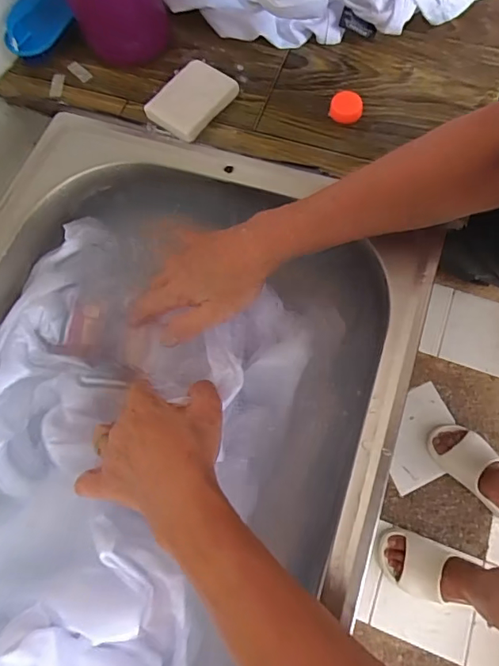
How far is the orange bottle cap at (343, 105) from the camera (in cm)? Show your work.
Edges: (328, 108), (363, 108)
Real size ≈ 3.4 cm
Size in pixels = 363 - 328 = 35 px
Focal length ≈ 480 px
Distance = focal length · real size / size in pixels = 480 · 3.4 / 35 = 46.6 cm
